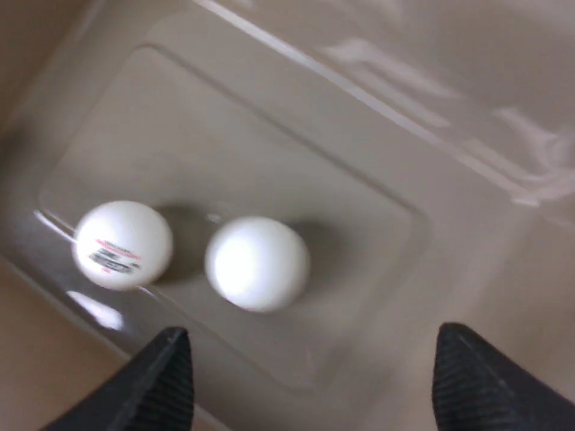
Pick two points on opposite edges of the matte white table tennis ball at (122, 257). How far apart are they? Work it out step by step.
Physical size ≈ 3.5 cm
Edge pixels: (122, 201), (122, 289)
Size in pixels = 289 - 201 = 88 px
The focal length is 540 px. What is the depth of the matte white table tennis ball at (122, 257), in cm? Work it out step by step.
Distance = focal length × physical size / size in pixels = 540 × 3.5 / 88 = 21.5 cm
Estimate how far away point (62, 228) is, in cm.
25.7
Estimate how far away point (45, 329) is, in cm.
23.1
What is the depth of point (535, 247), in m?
0.218
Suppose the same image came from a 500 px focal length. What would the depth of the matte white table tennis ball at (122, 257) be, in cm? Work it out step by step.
Distance = focal length × physical size / size in pixels = 500 × 3.5 / 88 = 19.9 cm
